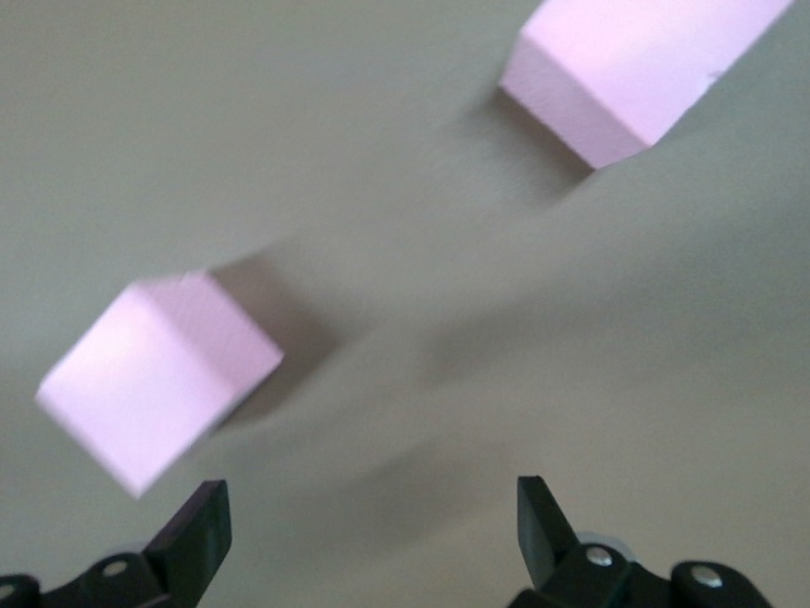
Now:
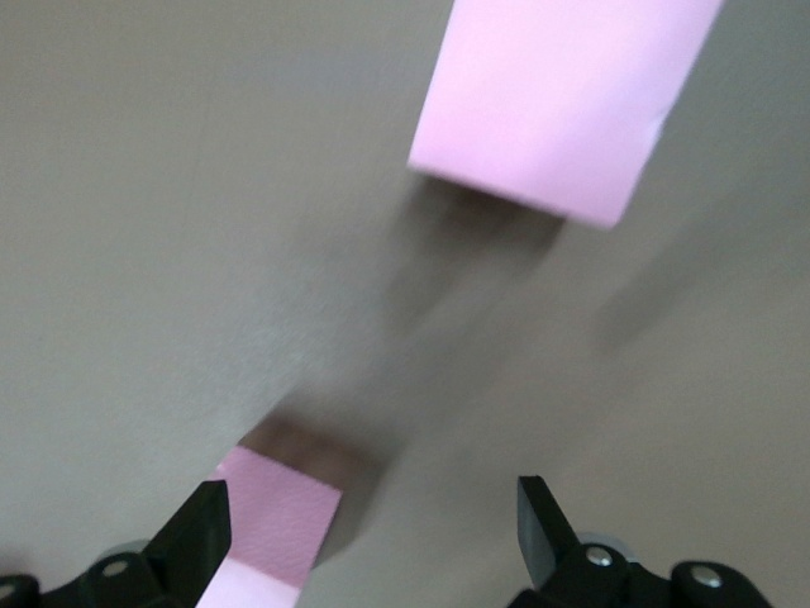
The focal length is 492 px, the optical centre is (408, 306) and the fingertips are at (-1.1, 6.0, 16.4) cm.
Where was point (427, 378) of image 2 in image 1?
[416, 269]
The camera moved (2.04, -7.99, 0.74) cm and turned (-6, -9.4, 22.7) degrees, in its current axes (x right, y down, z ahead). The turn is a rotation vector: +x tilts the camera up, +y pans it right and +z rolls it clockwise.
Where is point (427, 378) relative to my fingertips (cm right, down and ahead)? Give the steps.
Match in image 1: (416, 269)
Lens distortion: small
Corrected for the turn = (416, 269) rotated by (6, 9.4, -22.7) degrees = (471, 201)
Disparity in y = 201 - 378 = -177 px
Pixels from centre = 201 - 306 = -105 px
Depth = (focal length * move down - pixels from centre * move ahead) / disparity = (492 * (-7.99) - (-105) * 0.74) / (-177) = (-3931.08 - (-77.7)) / (-177) = -3853.38 / (-177) = 21.8 cm
Right of the camera = (x - centre x) * depth / focal length = (427 - 408) * 21.8 / 492 = 0.8 cm
Down from the camera = (y - centre y) * depth / focal length = (378 - 306) * 21.8 / 492 = 3.2 cm
From the fingertips = (right, down, depth) - fingertips = (0.8, 3.2, 21.8) - (-1.1, 6.0, 16.4) = (1.9, -2.8, 5.4) cm
Between the fingers? no
